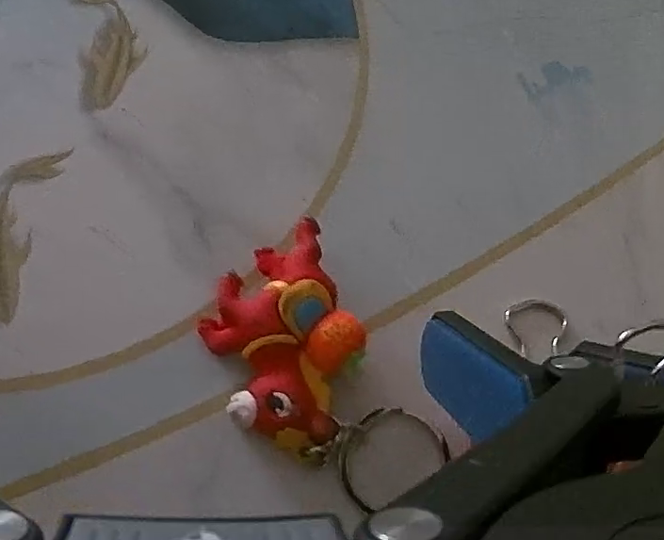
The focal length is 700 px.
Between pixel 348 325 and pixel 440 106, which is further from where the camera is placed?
pixel 440 106

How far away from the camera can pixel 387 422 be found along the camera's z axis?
0.179 m

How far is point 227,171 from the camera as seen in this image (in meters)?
0.193

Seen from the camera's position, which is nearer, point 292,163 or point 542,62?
point 292,163

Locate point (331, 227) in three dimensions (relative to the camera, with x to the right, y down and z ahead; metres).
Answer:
(0.000, -0.012, 0.195)

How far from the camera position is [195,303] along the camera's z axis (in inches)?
6.98

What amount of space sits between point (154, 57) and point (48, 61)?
0.106 ft

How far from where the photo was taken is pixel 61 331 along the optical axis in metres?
0.165

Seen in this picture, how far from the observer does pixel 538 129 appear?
0.750 ft

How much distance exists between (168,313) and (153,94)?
0.217 feet

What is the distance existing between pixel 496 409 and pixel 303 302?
65 millimetres

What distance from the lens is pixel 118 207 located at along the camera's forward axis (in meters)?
0.180

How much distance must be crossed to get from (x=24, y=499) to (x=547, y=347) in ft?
0.474

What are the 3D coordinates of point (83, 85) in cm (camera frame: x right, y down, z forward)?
(-7.2, -5.3, 19.1)

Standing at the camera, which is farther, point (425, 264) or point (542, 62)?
point (542, 62)

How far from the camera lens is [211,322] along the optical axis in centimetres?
17.1

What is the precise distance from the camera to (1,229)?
0.555ft

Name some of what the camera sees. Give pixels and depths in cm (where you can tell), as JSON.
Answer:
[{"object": "metal ring", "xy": [382, 452]}, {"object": "red toy keychain", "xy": [288, 353], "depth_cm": 16.6}, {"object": "painted table mat", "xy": [491, 90], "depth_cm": 23.0}]
